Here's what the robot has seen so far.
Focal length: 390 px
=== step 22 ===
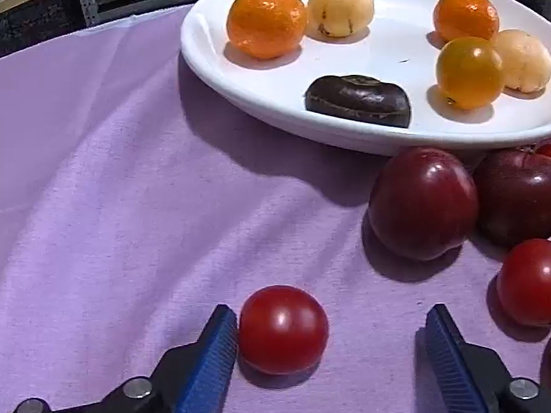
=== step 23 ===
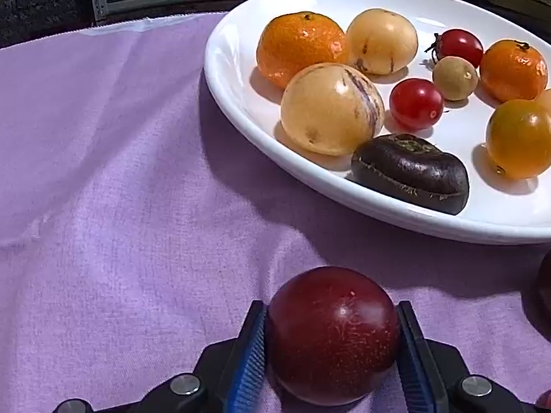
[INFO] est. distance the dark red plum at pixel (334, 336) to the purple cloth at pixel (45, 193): 6.1 inches
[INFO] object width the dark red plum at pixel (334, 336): 1.4 inches
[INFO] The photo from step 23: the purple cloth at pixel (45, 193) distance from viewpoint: 6.0 inches
